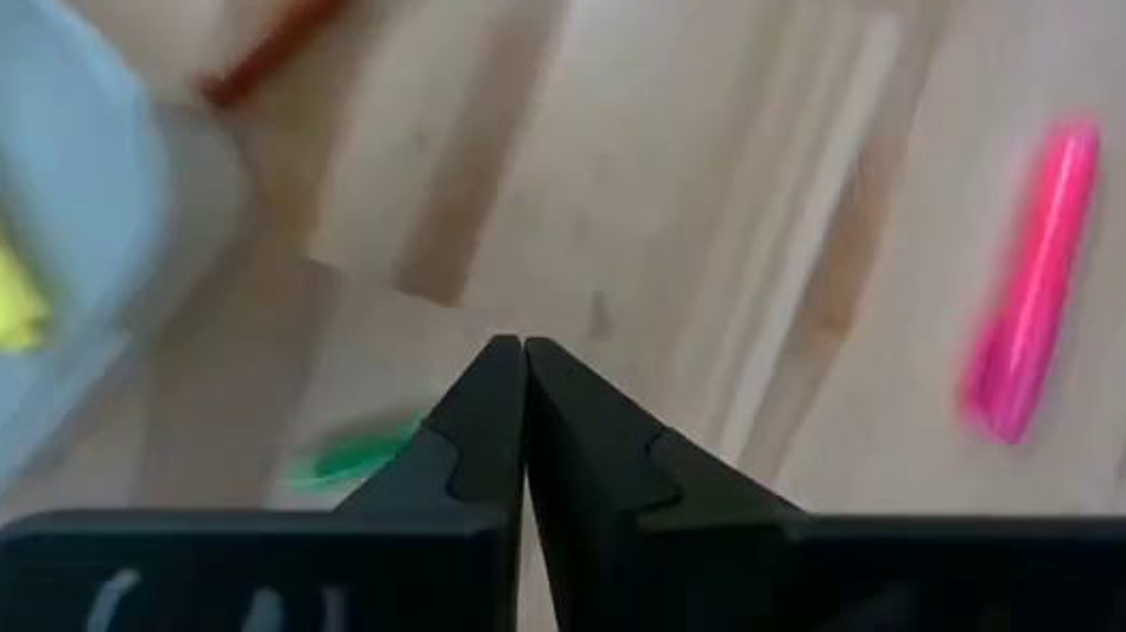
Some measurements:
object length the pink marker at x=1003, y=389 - 8.9 centimeters.
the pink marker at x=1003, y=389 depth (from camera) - 18.5 centimeters.
